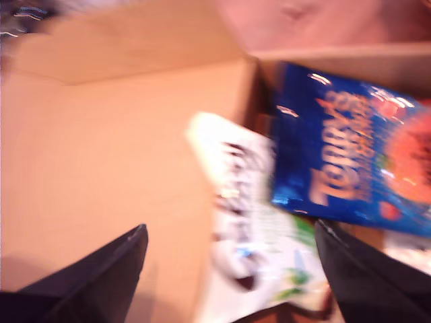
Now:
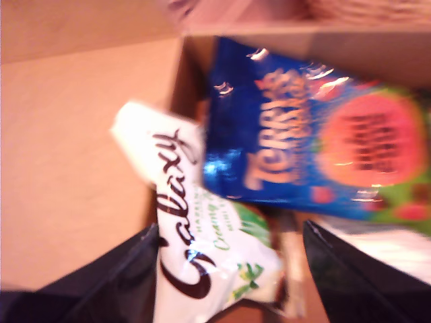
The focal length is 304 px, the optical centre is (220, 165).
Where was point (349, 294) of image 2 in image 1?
on the gripper
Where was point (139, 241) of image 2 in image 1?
on the gripper
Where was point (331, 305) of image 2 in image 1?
on the gripper
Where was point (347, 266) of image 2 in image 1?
on the gripper
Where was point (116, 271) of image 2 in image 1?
on the gripper
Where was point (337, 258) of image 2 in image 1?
on the gripper
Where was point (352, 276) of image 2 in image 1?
on the gripper
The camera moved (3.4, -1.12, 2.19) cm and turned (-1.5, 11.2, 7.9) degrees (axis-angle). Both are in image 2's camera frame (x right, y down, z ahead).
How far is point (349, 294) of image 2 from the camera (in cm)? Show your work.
In image 1: it moves with the camera, so can't triangulate
Estimated depth: about 9.3 cm
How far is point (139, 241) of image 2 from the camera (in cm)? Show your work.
In image 1: it moves with the camera, so can't triangulate
Estimated depth: about 11.2 cm
